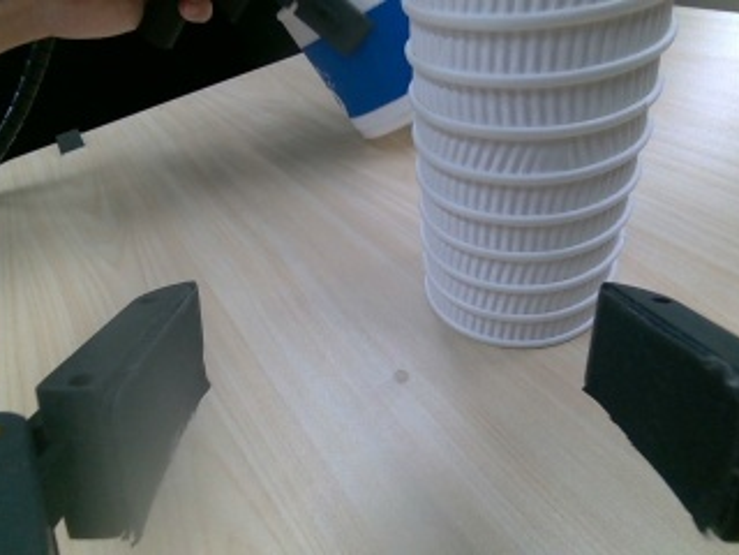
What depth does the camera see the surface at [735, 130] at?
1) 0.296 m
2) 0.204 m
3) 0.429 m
1

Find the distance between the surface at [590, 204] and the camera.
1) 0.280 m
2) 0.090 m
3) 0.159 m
3

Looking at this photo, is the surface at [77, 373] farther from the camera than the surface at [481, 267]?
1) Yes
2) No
2

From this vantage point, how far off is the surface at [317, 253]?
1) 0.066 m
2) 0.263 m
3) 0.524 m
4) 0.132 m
2

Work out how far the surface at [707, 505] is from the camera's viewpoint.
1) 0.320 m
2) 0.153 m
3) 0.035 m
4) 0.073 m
4

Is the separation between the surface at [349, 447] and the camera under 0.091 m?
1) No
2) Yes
1

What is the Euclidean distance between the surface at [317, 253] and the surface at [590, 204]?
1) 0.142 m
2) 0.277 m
1

